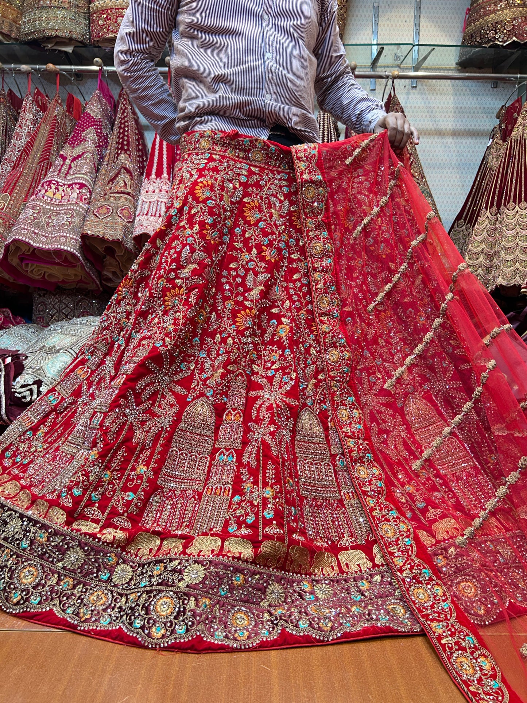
The waistband of lehenga located at (239, 147) sits 6.7 ft from the camera.
Along the camera's viewing axis, the pink embroidered garment located at (116, 198) is 9.4 ft out.
The surface at (161, 344) lies at roughly 6.3 ft from the camera.
In camera coordinates, the surface at (10, 596) has a depth of 5.4 ft.
The surface at (128, 489) has a depth from the camera of 5.9 ft.
The distance between the lens and the surface at (239, 203) is 6.7 ft.
In the real scene, the waistband of lehenga located at (239, 147) and the surface at (10, 596) are separated by 4.1 ft, point to point.
